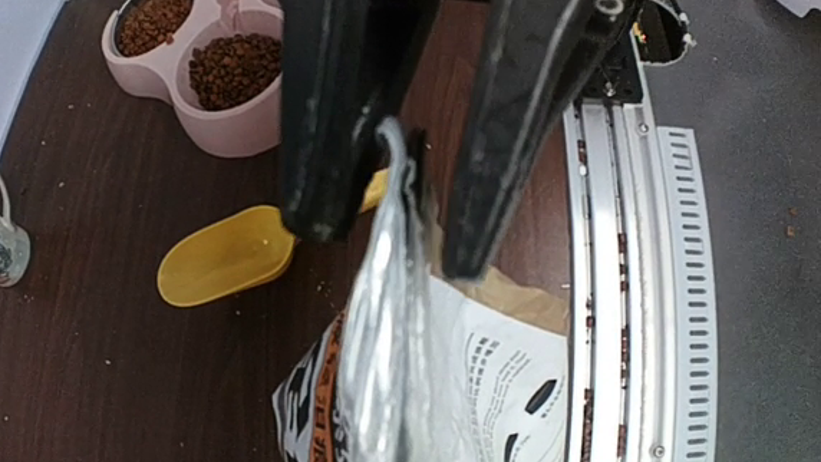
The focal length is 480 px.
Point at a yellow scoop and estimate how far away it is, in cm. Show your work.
Location: (241, 253)
Opposite edges: (210, 225), (239, 291)
Size in pixels = sqrt((239 - 210)**2 + (291 - 225)**2) = 72 px
Real size ~ 5.9 cm
Distance from the camera = focal length * real size / size in pixels = 480 * 5.9 / 72 = 39.3 cm
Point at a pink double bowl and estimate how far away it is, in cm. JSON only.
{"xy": [233, 6], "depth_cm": 45.6}
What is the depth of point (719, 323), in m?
0.322
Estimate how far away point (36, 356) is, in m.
0.424
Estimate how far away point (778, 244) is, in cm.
32.7
